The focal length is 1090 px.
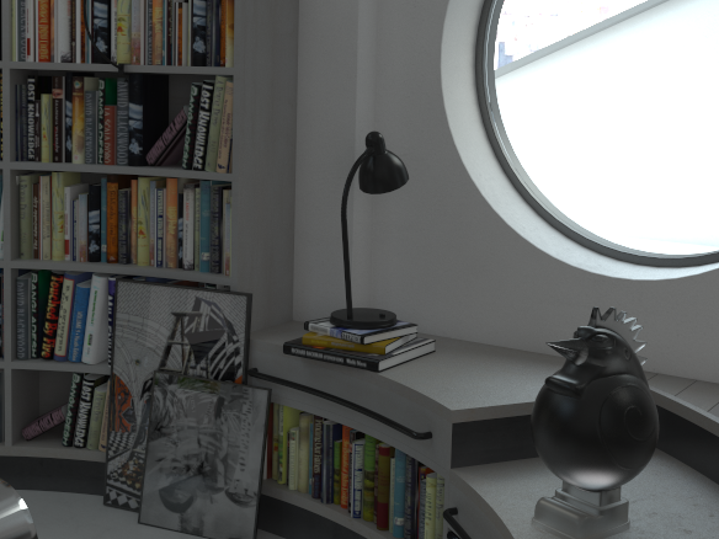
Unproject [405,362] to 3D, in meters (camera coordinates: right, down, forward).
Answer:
(0.16, 0.31, 3.67)

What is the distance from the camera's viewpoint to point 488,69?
21.3 m

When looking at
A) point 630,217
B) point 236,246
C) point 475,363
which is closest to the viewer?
point 475,363

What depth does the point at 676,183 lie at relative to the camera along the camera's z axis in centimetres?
2309

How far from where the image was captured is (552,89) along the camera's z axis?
23809 millimetres

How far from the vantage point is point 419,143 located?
4.01m

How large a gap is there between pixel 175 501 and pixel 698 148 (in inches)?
816

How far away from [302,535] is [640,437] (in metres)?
1.63

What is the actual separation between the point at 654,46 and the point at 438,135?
2042 cm

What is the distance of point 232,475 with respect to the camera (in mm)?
3929

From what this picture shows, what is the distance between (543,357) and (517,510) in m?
0.98

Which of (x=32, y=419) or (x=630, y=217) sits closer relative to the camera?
(x=32, y=419)

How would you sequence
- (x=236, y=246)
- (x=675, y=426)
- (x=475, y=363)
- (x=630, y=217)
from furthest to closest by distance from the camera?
(x=630, y=217), (x=236, y=246), (x=475, y=363), (x=675, y=426)

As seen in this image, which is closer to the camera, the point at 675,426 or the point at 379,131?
the point at 675,426

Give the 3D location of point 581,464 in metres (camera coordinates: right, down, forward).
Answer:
(0.53, 0.47, 2.64)

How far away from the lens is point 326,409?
12.3ft

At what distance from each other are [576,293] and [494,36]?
18.2m

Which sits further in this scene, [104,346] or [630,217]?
[630,217]

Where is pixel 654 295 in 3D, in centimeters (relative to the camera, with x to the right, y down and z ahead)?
(97, 9, 358)

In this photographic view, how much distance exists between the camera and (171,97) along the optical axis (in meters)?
4.34

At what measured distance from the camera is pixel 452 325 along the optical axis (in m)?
4.03

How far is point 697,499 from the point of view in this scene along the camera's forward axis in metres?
2.98

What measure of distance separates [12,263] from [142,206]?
0.55 metres
